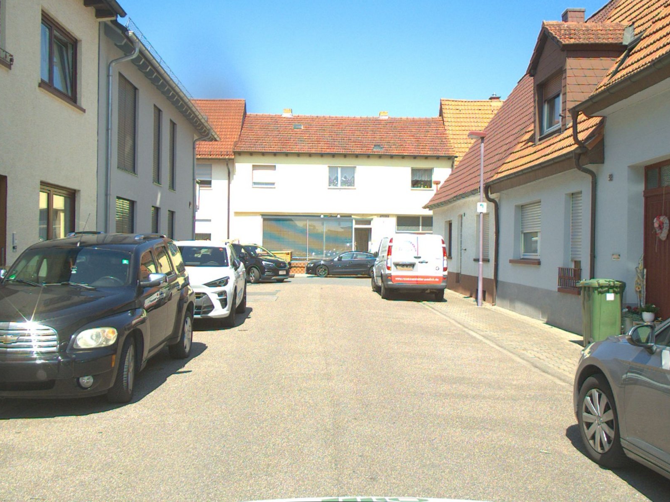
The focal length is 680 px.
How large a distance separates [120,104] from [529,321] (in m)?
10.8

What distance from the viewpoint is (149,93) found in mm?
19093

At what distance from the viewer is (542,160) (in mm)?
14255

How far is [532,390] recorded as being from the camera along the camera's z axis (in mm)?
7490

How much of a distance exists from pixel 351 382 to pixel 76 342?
9.72 feet

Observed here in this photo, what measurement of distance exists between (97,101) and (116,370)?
975 cm

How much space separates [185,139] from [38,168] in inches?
524

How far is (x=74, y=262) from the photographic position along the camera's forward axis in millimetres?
7389

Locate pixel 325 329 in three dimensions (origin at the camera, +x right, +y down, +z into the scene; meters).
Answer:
(-0.17, 1.37, 12.37)

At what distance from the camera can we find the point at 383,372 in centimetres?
825

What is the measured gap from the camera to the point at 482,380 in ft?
26.2

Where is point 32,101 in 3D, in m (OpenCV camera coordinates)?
(-5.03, -2.38, 11.29)

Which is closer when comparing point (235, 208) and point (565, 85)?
point (565, 85)

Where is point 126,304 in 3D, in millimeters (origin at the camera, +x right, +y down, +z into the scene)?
(-2078, 510, 6744)

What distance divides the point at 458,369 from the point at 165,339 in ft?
12.2

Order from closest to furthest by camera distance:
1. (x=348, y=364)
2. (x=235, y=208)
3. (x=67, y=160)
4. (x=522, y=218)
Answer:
1. (x=348, y=364)
2. (x=67, y=160)
3. (x=522, y=218)
4. (x=235, y=208)

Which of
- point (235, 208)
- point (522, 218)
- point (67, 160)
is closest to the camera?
point (67, 160)

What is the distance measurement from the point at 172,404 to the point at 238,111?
36.3 meters

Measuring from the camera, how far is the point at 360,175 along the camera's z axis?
38.3m

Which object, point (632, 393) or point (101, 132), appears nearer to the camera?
point (632, 393)

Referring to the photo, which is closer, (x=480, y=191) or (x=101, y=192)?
(x=101, y=192)

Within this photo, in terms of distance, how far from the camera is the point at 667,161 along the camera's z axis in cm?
1010

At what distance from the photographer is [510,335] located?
1233 cm
